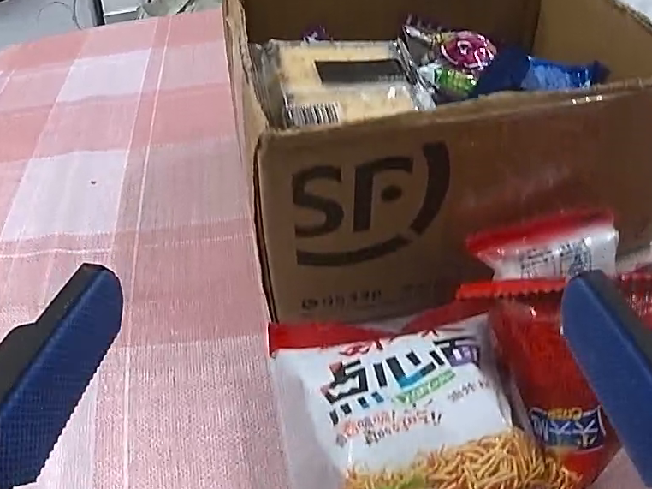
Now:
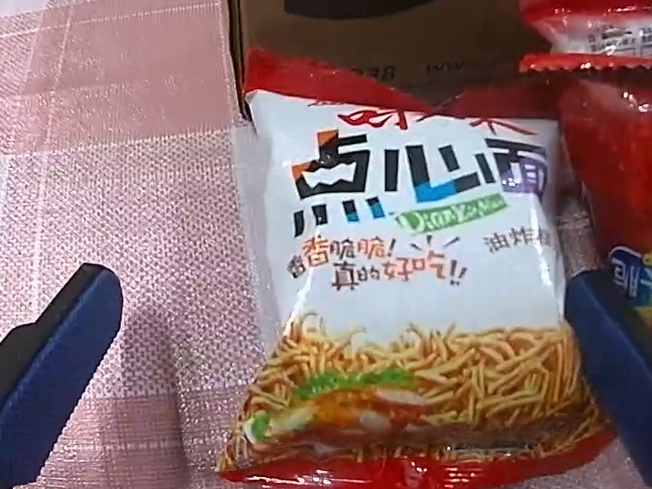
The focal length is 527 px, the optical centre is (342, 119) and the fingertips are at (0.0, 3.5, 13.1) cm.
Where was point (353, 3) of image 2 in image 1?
[345, 256]
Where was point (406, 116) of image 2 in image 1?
[381, 341]
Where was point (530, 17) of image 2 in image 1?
[472, 250]
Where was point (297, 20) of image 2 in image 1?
[308, 268]
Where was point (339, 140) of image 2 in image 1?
[344, 367]
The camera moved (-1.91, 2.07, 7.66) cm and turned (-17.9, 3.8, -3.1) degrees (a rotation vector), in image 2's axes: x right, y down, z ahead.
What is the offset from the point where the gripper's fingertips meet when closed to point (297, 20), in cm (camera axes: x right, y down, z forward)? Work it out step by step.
Same point in image 1: (308, 268)
Lens distortion: too large to triangulate
Depth ≈ 14.1 cm
Right of the camera = (x - centre x) × depth / focal length = (297 - 342) × 14.1 / 527 = -1.2 cm
Down from the camera = (y - centre y) × depth / focal length = (20 - 119) × 14.1 / 527 = -2.6 cm
From the fingertips = (right, down, depth) - fingertips = (-1.2, -2.6, 14.1) - (0.0, 3.5, 13.1) = (-1.2, -6.1, 1.0) cm
Between the fingers? no
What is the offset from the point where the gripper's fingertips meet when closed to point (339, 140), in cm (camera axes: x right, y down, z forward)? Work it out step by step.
Same point in image 1: (344, 367)
Lens distortion: large, but it has little effect on this depth
With the camera's turn undone = (344, 367) rotated by (17.9, -3.8, 3.1) degrees = (302, 186)
Disparity in y = 186 - 140 = 46 px
Pixels from centre = 186 - 119 = 67 px
Depth = (focal length × move down - pixels from centre × move ahead) / disparity = (527 × 2.07 - 67 × 7.66) / 46 = (1090.89 - 513.22) / 46 = 577.67 / 46 = 12.6 cm
Right of the camera = (x - centre x) × depth / focal length = (339 - 342) × 12.6 / 527 = -0.1 cm
Down from the camera = (y - centre y) × depth / focal length = (140 - 119) × 12.6 / 527 = 0.5 cm
From the fingertips = (right, down, depth) - fingertips = (-0.1, 0.5, 12.6) - (0.0, 3.5, 13.1) = (-0.1, -3.0, -0.5) cm
Between the fingers? no
